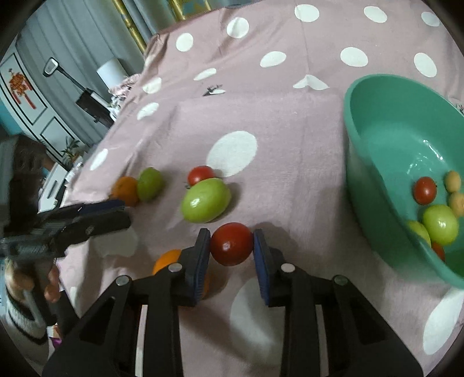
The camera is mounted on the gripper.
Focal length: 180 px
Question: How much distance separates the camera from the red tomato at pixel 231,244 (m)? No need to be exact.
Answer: 0.11 metres

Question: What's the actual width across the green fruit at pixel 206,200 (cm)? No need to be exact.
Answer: 4 centimetres

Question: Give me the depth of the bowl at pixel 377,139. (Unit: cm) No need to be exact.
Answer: 15 centimetres

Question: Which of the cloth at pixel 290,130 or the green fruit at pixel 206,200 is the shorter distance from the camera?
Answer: the green fruit

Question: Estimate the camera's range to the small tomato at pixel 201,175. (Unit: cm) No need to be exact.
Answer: 19 centimetres

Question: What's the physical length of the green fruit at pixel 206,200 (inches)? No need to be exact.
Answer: 2 inches

